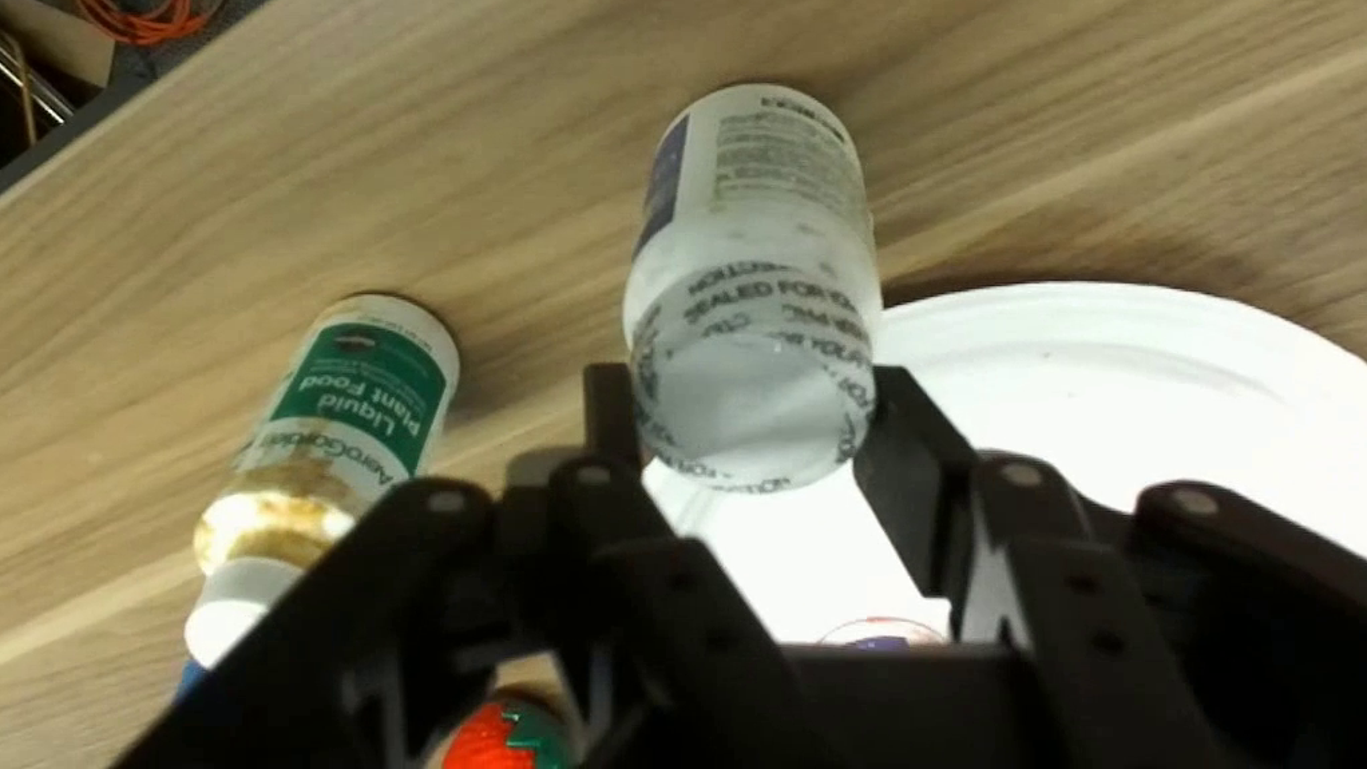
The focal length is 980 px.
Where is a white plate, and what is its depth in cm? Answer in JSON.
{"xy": [1152, 385], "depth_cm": 24.5}
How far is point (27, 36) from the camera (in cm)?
137.9
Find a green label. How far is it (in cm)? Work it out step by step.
Location: (368, 383)
Opposite edges: (300, 364), (435, 415)
Size in pixels = √((435 − 300)² + (415 − 364)²) = 144 px
Physical size ≈ 3.4 cm
Distance from the camera = focal length × physical size / size in pixels = 980 × 3.4 / 144 = 23.1 cm
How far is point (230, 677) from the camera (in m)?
0.09
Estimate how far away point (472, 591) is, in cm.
11.4
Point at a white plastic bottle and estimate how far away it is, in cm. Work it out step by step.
Location: (755, 285)
Opposite edges: (627, 288), (879, 288)
Size in pixels = 879 − 627 = 252 px
Physical size ≈ 4.3 cm
Distance from the camera = focal length × physical size / size in pixels = 980 × 4.3 / 252 = 16.7 cm
